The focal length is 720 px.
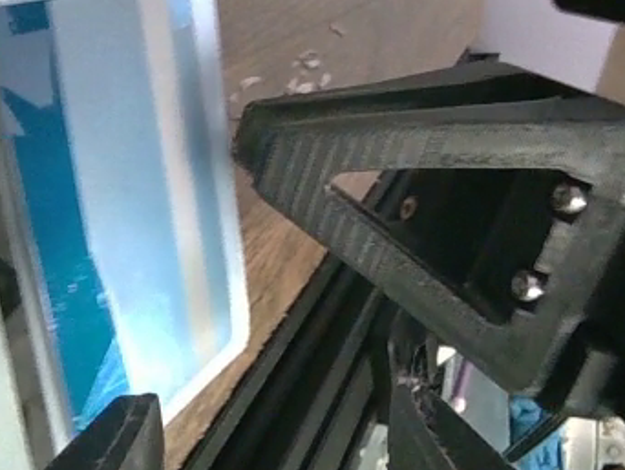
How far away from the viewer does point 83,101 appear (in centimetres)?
12.2

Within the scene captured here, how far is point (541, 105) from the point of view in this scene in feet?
0.512

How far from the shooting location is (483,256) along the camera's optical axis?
0.171 meters

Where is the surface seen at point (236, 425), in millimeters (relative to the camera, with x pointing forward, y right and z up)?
(221, -23, -57)

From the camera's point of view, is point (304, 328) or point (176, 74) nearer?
point (176, 74)

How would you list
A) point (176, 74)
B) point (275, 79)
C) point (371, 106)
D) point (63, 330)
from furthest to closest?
point (275, 79) → point (371, 106) → point (176, 74) → point (63, 330)

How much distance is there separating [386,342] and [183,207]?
0.591 ft

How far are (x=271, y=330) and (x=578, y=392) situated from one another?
0.326ft

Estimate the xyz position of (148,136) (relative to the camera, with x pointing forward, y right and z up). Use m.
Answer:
(0.141, -0.033, 0.020)

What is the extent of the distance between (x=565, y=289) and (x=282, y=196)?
0.209 ft

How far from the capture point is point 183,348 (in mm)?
158

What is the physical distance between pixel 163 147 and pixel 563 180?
0.084m

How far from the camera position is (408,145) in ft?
0.484

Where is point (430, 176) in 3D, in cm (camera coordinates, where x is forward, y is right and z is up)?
(18.8, 3.1, 1.6)

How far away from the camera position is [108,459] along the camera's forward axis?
7.5cm

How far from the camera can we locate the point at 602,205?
0.150 metres

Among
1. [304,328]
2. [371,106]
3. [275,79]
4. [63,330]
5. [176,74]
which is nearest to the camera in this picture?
[63,330]

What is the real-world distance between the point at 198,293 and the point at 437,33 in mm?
312

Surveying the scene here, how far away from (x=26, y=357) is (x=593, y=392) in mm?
117

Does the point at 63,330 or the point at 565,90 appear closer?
the point at 63,330

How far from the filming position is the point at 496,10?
24.48 inches

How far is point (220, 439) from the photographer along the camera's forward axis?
0.208 metres

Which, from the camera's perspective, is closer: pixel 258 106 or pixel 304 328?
pixel 258 106
